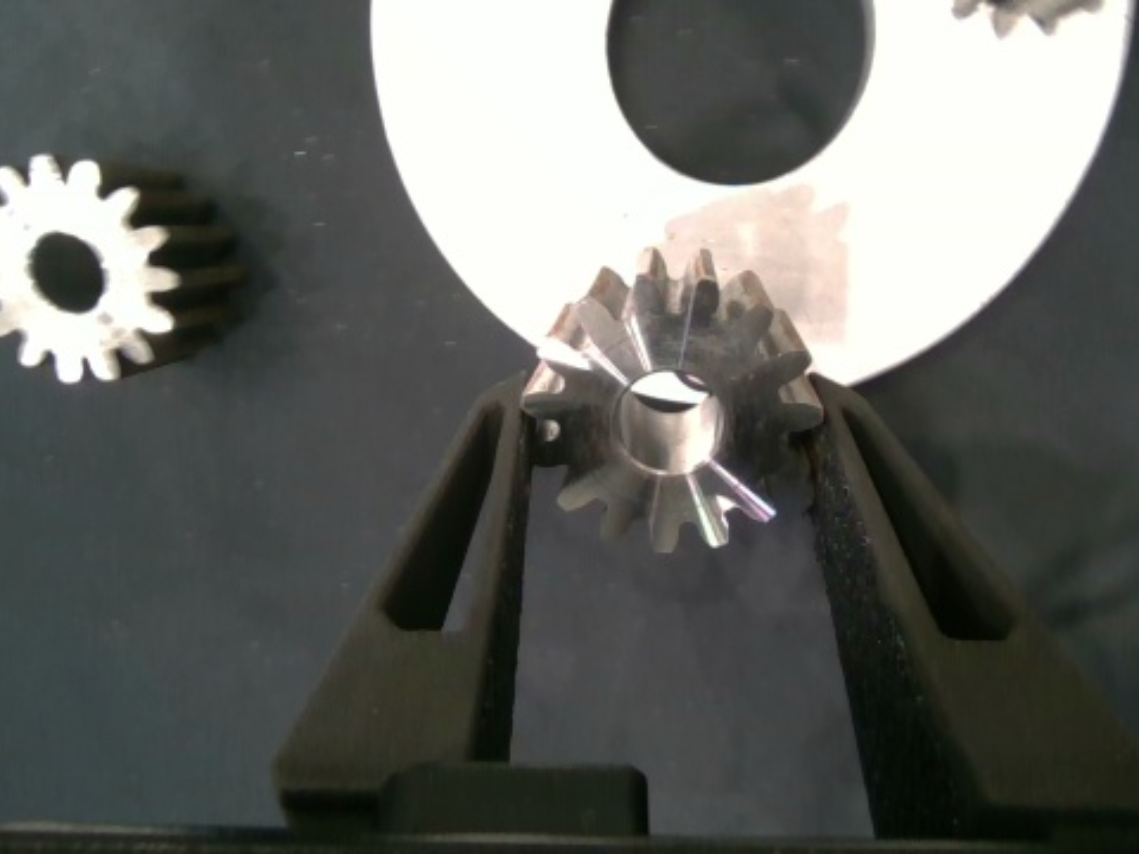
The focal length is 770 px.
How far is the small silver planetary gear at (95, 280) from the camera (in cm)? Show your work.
Real size ~ 4.0 cm
Opposite edges: (81, 375), (112, 166)
Apparent size = sqrt((112 - 81)**2 + (375 - 166)**2) = 211 px
Distance = focal length * real size / apparent size = 770 * 4.0 / 211 = 14.6 cm
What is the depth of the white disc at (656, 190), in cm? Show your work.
Real size ~ 13.0 cm
Opposite edges: (409, 190), (1073, 190)
Apparent size = 1073 - 409 = 664 px
Distance = focal length * real size / apparent size = 770 * 13.0 / 664 = 15.1 cm
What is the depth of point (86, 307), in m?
0.15
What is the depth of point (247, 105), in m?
0.16
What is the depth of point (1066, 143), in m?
0.14
